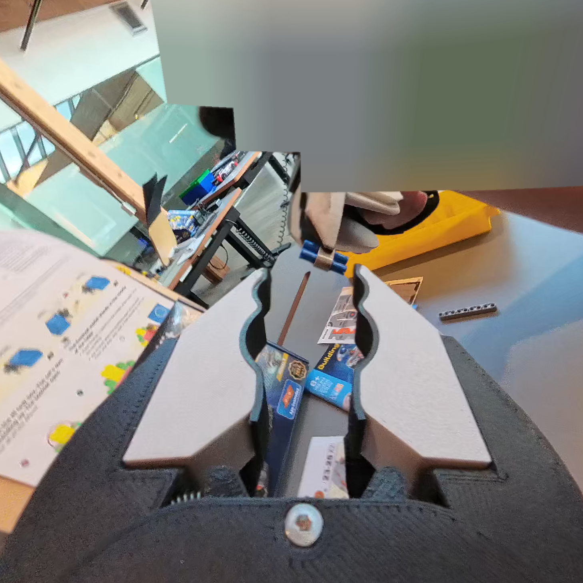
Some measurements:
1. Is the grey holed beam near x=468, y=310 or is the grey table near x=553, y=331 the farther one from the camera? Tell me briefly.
The grey holed beam is farther.
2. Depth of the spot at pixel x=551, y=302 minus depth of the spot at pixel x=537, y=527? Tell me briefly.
By about 11.6 inches.
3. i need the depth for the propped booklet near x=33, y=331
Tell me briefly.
Depth: 17.3 inches.
